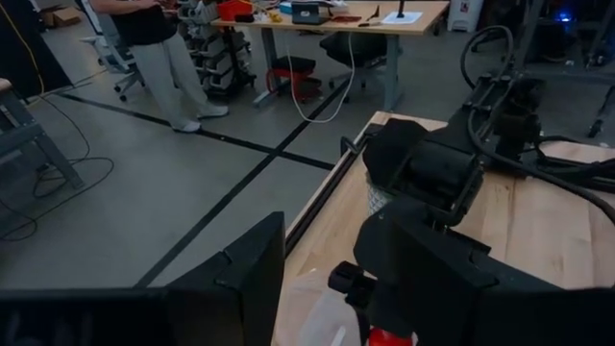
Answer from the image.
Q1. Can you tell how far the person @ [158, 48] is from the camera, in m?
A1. Approximately 2.369m

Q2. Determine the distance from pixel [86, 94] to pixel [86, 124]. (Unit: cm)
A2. Approximately 91.6cm

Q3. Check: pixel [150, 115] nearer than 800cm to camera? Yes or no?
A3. Yes

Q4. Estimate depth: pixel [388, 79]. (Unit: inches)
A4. Approximately 105.4in

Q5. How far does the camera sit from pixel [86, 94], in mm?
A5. Approximately 3847mm

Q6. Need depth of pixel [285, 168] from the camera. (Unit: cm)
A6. Approximately 232.5cm

